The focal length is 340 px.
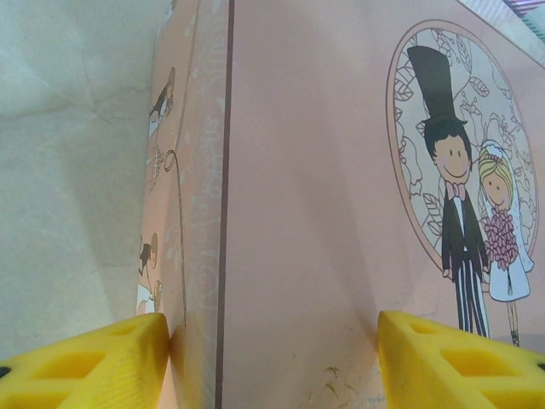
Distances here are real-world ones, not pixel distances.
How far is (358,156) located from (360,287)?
0.135ft

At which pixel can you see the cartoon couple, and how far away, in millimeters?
(468, 221), 136 millimeters

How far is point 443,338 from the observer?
0.074 meters

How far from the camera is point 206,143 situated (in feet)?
0.279

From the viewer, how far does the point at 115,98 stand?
5.83 inches

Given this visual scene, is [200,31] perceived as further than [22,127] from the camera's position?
No

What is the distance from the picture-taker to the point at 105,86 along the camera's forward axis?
0.482 ft

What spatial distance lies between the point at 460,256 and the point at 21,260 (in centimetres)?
16.5

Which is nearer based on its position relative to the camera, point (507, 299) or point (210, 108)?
point (210, 108)

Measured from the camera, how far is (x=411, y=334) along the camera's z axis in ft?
0.249

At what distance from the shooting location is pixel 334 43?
4.35 inches

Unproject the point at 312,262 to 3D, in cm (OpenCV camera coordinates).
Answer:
(1.2, 1.6, 9.2)

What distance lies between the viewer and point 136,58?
156 millimetres

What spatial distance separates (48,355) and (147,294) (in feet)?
0.172

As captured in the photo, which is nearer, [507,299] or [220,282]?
[220,282]

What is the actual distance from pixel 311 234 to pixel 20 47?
137 millimetres

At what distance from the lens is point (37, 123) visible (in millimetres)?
130

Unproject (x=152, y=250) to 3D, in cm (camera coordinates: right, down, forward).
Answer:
(-4.2, 1.6, 12.0)
